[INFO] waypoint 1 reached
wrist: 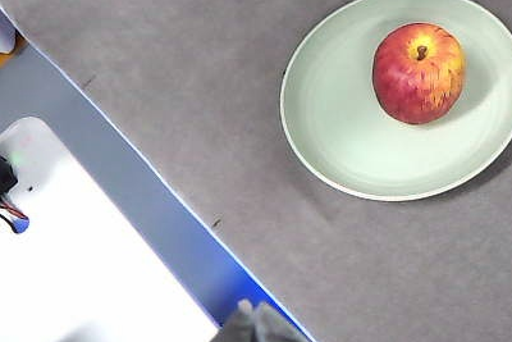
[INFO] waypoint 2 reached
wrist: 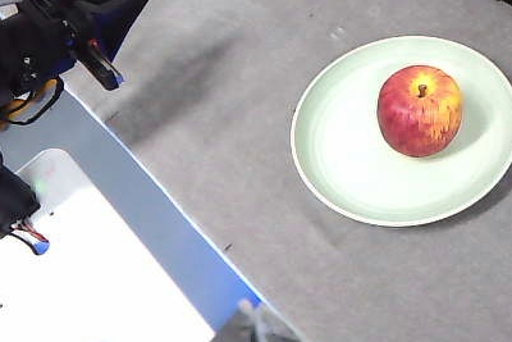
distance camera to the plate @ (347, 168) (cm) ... 54.0
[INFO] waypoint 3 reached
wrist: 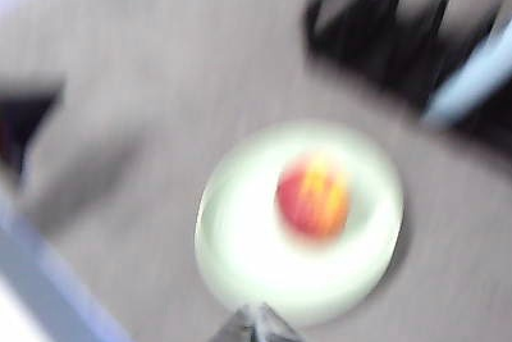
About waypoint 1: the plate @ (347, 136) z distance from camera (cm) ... 50.5
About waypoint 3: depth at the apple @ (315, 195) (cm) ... 51.8
